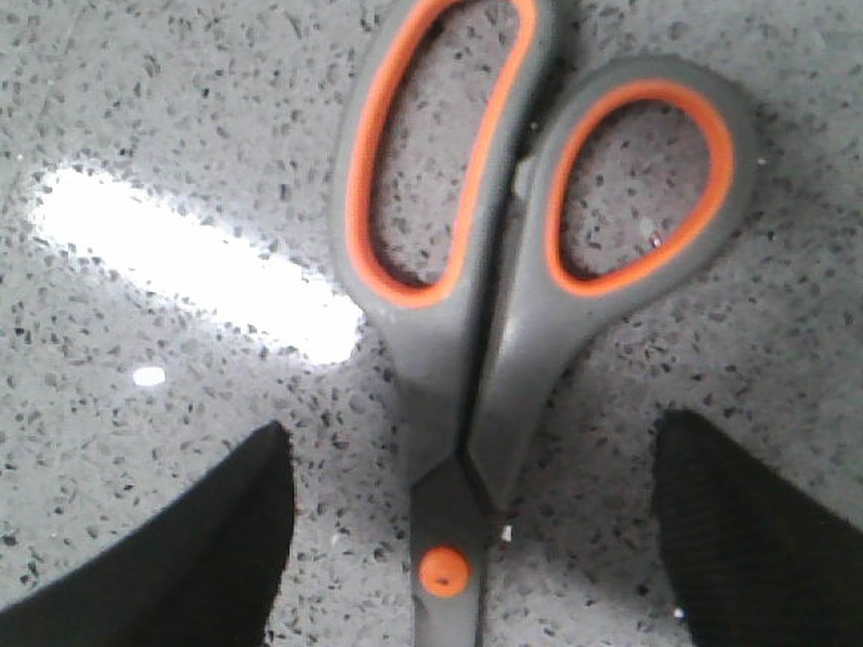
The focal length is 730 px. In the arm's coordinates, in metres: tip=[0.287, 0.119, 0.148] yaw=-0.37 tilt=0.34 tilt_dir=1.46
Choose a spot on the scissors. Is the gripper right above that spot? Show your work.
Scissors: pixel (483, 339)
Going straight down, the gripper lands at: (495, 433)
Gap right in the picture ≈ -0.002 m
Gap up in the picture ≈ 0.019 m
Picture right, in the arm's axes = (cos(yaw), sin(yaw)) = (cos(-0.37), sin(-0.37)) = (0.932, -0.362)
Picture up, in the arm's axes = (-sin(yaw), cos(yaw)) = (0.362, 0.932)
Move = gap right × picture right + gap up × picture up = -0.002 × (0.932, -0.362) + 0.019 × (0.362, 0.932) = (0.005, 0.018) m
New position = tip + move = (0.287, 0.119) + (0.005, 0.018) = (0.292, 0.137) m
Distance to move = √(0.005² + 0.018²) = 0.019 m
Lined up (within 0.02 m)? 0.019 < 0.02, so yes
